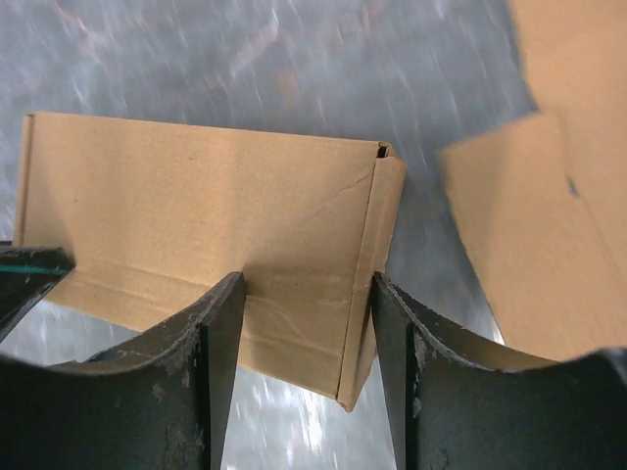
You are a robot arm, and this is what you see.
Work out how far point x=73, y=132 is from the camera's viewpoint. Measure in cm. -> I'd estimate 18.0 centimeters.
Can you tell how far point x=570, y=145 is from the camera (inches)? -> Maybe 5.9 inches.
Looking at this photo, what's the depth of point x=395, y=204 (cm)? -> 15.8 centimeters or so.
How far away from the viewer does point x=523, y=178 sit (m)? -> It's 0.156 meters away.
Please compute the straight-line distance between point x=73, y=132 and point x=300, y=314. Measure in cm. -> Somewhere around 13.9 centimeters.
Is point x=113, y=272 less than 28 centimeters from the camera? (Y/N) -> Y
